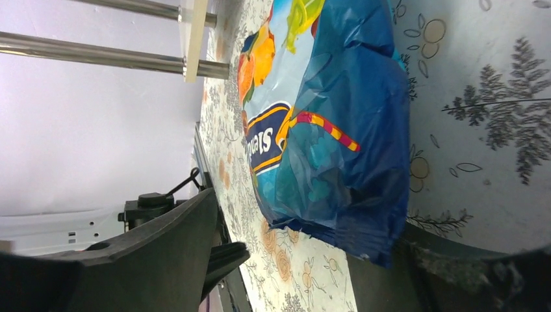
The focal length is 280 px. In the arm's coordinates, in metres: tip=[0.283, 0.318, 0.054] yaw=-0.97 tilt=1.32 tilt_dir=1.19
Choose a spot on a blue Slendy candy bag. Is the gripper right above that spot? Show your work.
Blue Slendy candy bag: at (322, 77)
Going straight down, the gripper lands at: (352, 191)
Offset right in the image ~ 0.043 m, after correcting for the viewing angle (in raw pixels, the point is left of the landing spot)
Offset up in the image ~ 0.049 m
Image right, in the arm's axes = (cos(yaw), sin(yaw)) = (cos(-0.97), sin(-0.97)) = (0.565, -0.825)
Image up, in the arm's axes = (-sin(yaw), cos(yaw)) = (0.825, 0.565)
Move = offset right * image right + offset up * image up = 0.043 * (0.565, -0.825) + 0.049 * (0.825, 0.565) = (0.065, -0.008) m
Goal = tip + move = (0.283, 0.318) + (0.065, -0.008) = (0.348, 0.310) m
Length of the move = sqrt(0.065**2 + (-0.008)**2) = 0.065 m
Lined up (within 0.02 m)? 0.065 >= 0.02, so no
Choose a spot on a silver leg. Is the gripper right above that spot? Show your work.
Silver leg: at (19, 45)
Going straight down, the gripper lands at: (352, 191)
Offset right in the image ~ -0.274 m
Offset up in the image ~ 0.164 m
Image right, in the arm's axes = (cos(yaw), sin(yaw)) = (cos(-0.97), sin(-0.97)) = (0.565, -0.825)
Image up, in the arm's axes = (-sin(yaw), cos(yaw)) = (0.825, 0.565)
Move = offset right * image right + offset up * image up = -0.274 * (0.565, -0.825) + 0.164 * (0.825, 0.565) = (-0.020, 0.319) m
Goal = tip + move = (0.283, 0.318) + (-0.020, 0.319) = (0.263, 0.637) m
Length of the move = sqrt((-0.020)**2 + 0.319**2) = 0.320 m
Lined up (within 0.02 m)? 0.320 >= 0.02, so no
